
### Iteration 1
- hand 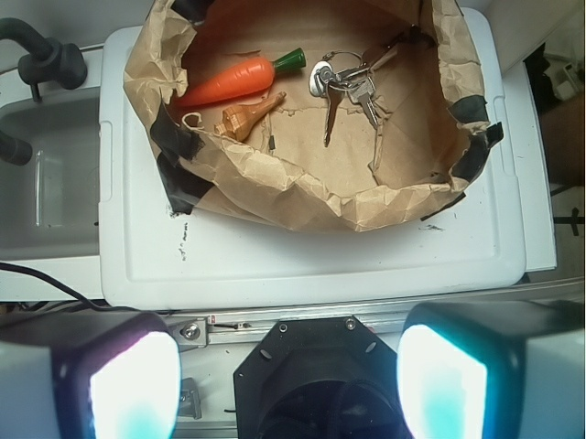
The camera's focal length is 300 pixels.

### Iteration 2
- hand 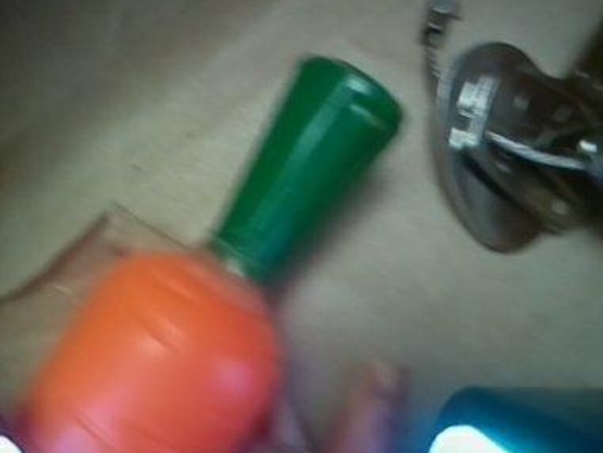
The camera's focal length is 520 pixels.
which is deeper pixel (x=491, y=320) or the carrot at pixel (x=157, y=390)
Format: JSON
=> {"estimate": "pixel (x=491, y=320)"}
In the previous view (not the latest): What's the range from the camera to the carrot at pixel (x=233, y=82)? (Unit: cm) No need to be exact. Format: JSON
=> {"estimate_cm": 28}
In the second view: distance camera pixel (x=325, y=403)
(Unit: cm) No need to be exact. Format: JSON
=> {"estimate_cm": 9}
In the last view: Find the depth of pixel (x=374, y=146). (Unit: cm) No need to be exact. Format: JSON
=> {"estimate_cm": 8}
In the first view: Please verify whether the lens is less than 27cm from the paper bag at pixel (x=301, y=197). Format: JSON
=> {"estimate": true}
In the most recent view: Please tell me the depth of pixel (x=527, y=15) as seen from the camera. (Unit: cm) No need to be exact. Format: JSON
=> {"estimate_cm": 10}
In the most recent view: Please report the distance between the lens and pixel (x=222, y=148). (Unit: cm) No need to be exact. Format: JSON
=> {"estimate_cm": 9}
